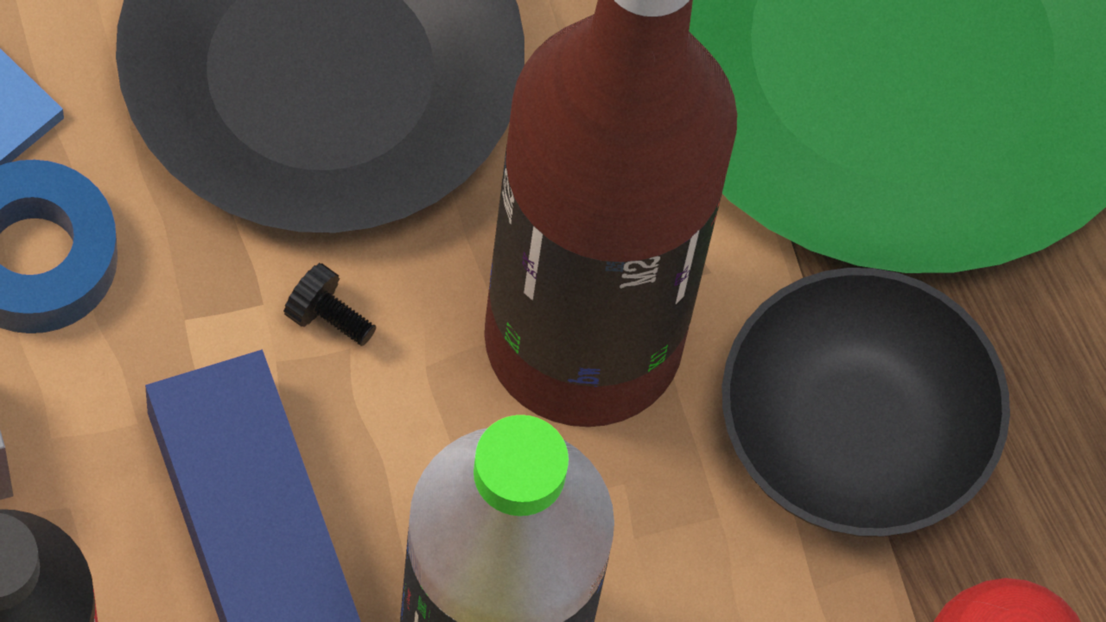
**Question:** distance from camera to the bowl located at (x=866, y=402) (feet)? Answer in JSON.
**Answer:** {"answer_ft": 4.8}

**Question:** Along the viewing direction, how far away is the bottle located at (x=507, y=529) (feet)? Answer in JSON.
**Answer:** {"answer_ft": 4.2}

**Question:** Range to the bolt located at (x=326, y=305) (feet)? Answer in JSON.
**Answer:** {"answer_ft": 4.8}

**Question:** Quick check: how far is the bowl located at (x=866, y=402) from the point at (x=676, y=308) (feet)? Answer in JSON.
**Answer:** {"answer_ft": 0.4}

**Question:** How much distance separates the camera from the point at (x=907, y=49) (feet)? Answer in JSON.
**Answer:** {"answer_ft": 5.0}

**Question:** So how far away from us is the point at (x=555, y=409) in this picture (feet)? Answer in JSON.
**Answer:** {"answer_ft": 4.8}

